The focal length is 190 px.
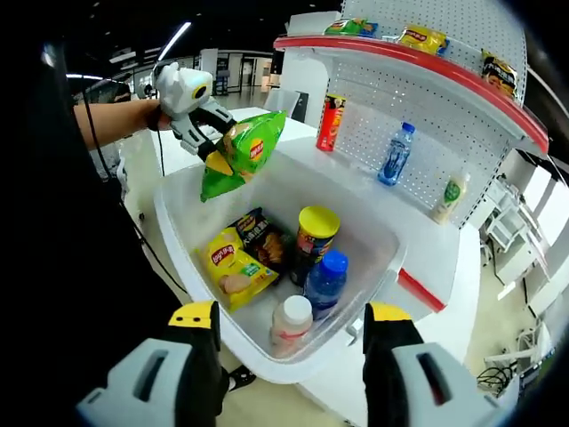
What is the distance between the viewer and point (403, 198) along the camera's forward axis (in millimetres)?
500

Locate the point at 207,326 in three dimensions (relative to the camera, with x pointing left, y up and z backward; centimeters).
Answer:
(4.1, -5.4, -7.1)

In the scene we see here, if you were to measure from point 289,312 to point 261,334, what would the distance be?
18.0 cm

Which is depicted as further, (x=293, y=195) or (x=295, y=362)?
(x=293, y=195)

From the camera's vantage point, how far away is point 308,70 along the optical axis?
2439mm

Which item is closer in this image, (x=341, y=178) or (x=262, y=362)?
(x=262, y=362)

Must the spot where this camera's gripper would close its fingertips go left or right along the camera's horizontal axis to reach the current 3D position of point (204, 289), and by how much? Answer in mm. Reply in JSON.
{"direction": "left", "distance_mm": 108}

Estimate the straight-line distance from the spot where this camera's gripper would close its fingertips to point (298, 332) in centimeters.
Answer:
15.6

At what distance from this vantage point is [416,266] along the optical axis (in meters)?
0.317

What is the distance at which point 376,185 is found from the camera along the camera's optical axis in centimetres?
52.9

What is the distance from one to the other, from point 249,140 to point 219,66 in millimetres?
7576

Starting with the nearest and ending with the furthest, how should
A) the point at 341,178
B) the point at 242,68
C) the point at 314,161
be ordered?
the point at 341,178 → the point at 314,161 → the point at 242,68

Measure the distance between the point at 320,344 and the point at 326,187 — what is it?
298 millimetres

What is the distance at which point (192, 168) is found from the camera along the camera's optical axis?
34.9cm

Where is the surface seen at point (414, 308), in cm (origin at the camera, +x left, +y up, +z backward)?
(-28.1, -21.8, -32.5)

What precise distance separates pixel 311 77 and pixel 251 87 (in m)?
4.639

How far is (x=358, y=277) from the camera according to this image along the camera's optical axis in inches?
14.11

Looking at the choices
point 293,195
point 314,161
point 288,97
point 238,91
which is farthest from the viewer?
point 238,91

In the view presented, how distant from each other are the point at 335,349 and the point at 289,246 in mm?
315

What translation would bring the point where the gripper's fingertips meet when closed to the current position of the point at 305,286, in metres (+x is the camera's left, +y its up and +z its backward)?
(-0.010, -0.071, -0.180)

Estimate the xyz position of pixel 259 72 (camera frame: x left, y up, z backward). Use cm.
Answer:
(126.8, 531.6, -551.2)

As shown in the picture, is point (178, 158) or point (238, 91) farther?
point (238, 91)

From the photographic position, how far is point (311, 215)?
0.322 meters

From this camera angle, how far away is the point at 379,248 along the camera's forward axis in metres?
0.313

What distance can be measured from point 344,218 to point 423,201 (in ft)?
1.200

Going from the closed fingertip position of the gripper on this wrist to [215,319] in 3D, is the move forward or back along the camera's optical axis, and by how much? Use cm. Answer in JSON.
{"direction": "back", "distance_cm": 4.5}

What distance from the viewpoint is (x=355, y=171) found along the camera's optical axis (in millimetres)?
574
